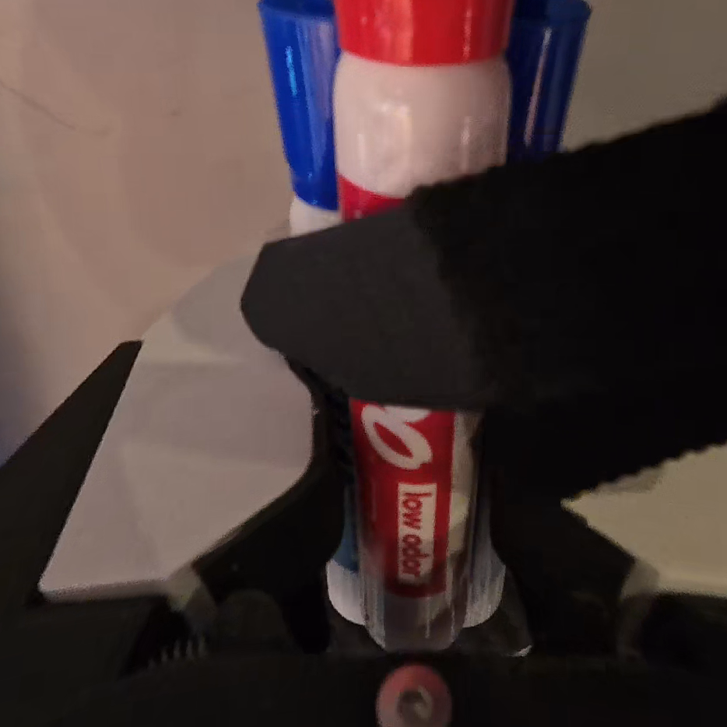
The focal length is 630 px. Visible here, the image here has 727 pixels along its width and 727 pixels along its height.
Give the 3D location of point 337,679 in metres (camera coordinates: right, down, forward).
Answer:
(-0.002, 0.025, 0.055)

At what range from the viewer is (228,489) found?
0.075 m

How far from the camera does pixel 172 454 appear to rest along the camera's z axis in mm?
80

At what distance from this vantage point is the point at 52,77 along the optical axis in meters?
0.178

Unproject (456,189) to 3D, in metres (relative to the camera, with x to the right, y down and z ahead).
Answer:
(0.008, -0.015, 0.050)

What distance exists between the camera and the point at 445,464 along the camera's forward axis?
81 mm

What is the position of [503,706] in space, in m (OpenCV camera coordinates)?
(0.011, 0.026, 0.053)

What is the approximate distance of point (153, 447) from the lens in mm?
80

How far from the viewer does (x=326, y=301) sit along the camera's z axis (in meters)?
0.066

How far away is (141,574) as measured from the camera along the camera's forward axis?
0.225 feet

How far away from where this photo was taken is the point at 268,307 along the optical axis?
0.255 ft

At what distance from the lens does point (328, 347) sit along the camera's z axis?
69 millimetres
